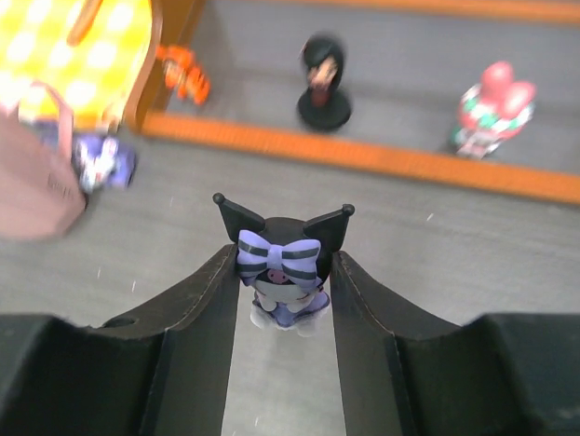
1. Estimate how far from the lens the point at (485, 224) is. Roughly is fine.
Around 28 centimetres
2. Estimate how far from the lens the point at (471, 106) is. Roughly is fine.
Around 24 centimetres
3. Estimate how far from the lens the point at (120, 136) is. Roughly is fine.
Around 34 centimetres
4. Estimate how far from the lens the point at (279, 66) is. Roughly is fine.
Around 34 centimetres
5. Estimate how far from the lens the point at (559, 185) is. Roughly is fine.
Around 26 centimetres
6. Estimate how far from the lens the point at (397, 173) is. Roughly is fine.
Around 29 centimetres
